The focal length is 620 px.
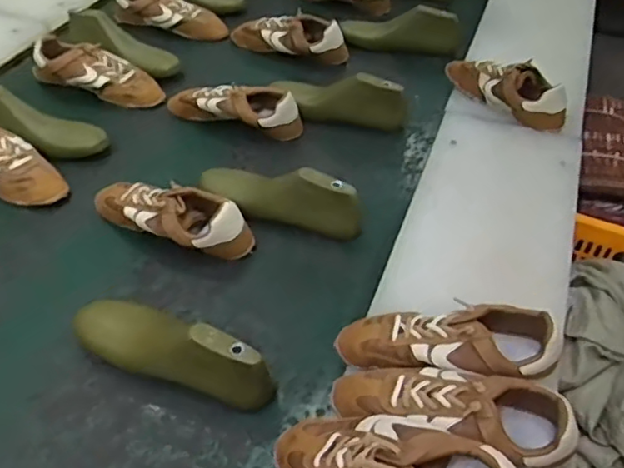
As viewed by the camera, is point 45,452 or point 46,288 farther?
point 46,288

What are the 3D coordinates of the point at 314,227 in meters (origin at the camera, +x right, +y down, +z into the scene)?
(0.004, -0.009, 0.918)

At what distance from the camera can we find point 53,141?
3.418 feet

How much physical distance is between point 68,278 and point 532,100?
798mm

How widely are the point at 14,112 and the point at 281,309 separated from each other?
1.867ft

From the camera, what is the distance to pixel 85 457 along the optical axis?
0.696 metres

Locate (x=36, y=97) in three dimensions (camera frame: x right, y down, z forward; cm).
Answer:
(-51.0, -25.4, 117.6)

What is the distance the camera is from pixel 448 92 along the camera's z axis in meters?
1.190

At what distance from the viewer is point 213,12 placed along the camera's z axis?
140.9 cm

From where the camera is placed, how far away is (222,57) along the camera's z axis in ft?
4.548

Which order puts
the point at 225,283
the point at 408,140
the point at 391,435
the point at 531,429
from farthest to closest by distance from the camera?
1. the point at 408,140
2. the point at 225,283
3. the point at 531,429
4. the point at 391,435

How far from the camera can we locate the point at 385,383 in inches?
25.84

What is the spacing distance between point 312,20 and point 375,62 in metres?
0.174

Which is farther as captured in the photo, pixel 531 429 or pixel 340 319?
pixel 340 319

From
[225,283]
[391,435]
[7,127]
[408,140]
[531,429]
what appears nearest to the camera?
[391,435]

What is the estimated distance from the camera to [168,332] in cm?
70.6

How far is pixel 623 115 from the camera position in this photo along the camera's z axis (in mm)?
1443

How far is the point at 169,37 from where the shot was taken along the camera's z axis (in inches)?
54.06

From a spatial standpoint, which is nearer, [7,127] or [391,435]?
[391,435]

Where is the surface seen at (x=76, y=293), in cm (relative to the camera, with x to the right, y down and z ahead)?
(-32.1, 8.1, 86.4)

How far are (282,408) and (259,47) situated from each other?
85.7 cm

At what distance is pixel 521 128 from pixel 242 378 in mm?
677

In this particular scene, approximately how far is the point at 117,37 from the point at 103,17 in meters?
0.050
